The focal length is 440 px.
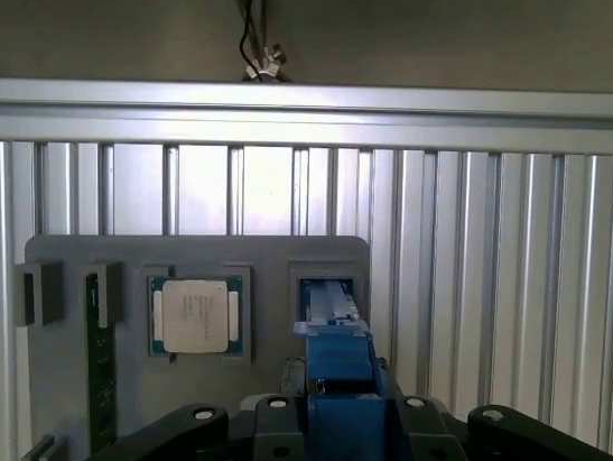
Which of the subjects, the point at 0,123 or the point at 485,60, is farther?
the point at 485,60

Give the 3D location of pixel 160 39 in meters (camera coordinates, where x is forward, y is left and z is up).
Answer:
(1.076, 0.357, 0.467)

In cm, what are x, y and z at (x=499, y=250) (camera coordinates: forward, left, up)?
(27.5, -12.0, -1.3)

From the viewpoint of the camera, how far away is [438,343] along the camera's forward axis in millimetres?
275

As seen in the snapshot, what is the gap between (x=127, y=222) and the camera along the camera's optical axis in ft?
0.874

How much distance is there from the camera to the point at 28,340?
0.262 meters

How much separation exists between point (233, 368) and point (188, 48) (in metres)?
1.000

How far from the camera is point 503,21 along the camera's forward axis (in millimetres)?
1101

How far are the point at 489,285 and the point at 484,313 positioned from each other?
1.8cm

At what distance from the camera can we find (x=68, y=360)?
26.2 centimetres

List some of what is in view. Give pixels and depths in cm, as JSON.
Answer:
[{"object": "memory stick", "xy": [99, 356], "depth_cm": 24.7}, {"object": "square silver processor chip", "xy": [195, 315], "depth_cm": 24.9}]

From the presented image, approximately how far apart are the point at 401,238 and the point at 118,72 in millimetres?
1036

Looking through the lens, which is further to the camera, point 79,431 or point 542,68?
point 542,68

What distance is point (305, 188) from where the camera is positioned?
0.887 feet

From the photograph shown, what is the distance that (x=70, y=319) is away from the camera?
0.261 metres

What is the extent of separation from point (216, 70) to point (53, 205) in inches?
35.61

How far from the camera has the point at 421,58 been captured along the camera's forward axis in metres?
1.094

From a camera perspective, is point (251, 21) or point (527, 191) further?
point (251, 21)
